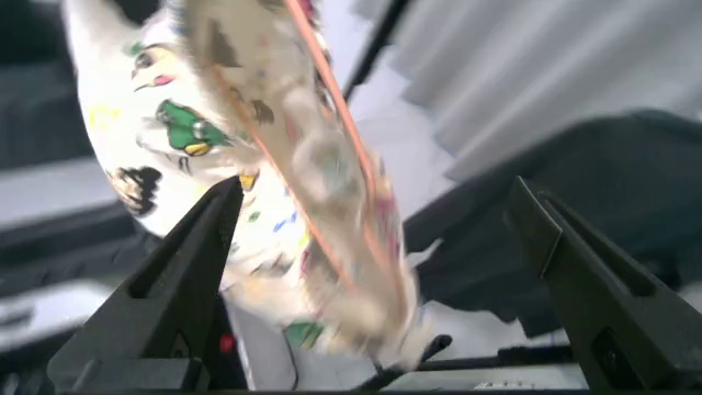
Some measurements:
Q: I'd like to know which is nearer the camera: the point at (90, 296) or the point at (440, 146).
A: The point at (90, 296)
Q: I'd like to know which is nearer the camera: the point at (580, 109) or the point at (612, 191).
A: The point at (612, 191)
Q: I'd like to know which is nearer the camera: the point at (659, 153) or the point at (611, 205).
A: The point at (659, 153)
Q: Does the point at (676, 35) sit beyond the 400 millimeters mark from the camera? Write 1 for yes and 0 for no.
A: 1
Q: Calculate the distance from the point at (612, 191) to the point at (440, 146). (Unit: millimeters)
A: ~1158 millimeters
